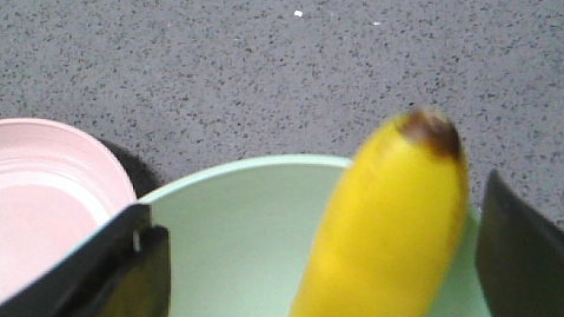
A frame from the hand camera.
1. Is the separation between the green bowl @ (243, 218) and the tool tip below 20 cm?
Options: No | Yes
Yes
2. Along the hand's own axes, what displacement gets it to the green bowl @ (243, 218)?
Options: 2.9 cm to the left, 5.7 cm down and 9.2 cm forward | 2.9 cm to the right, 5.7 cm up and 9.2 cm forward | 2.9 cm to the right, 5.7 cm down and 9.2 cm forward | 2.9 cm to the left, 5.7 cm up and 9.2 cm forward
2.9 cm to the left, 5.7 cm down and 9.2 cm forward
